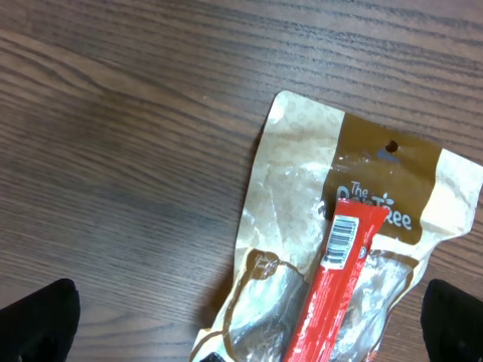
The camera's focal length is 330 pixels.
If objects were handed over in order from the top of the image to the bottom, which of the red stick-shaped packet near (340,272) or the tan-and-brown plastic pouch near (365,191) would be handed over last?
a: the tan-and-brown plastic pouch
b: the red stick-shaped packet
b: the red stick-shaped packet
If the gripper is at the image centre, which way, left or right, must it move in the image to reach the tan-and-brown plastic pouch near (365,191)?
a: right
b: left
a: right
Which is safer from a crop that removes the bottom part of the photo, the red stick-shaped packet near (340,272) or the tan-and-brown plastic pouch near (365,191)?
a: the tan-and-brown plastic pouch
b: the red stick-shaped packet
a: the tan-and-brown plastic pouch
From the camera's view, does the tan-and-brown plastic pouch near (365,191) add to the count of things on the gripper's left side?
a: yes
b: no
b: no
